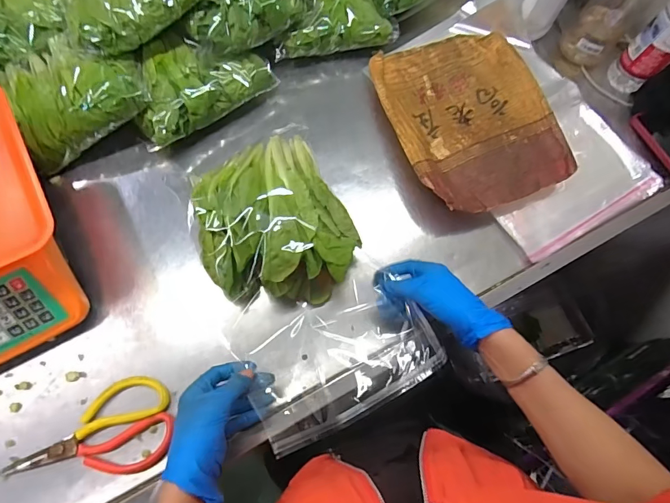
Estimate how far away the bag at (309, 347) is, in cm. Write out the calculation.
Endpoints: (221, 165), (363, 415)
Physical size ~ 35.2 cm
Size in the image = sqrt((363 - 221)**2 + (415 - 165)**2) = 288 px
Focal length ~ 400 px
Depth = focal length * physical size / size in the image = 400 * 35.2 / 288 = 48.9 cm
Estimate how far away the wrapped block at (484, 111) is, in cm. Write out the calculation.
Endpoints: (430, 42), (510, 202)
Physical size ~ 26.6 cm
Size in the image = sqrt((510 - 430)**2 + (202 - 42)**2) = 179 px
Depth = focal length * physical size / size in the image = 400 * 26.6 / 179 = 59.4 cm
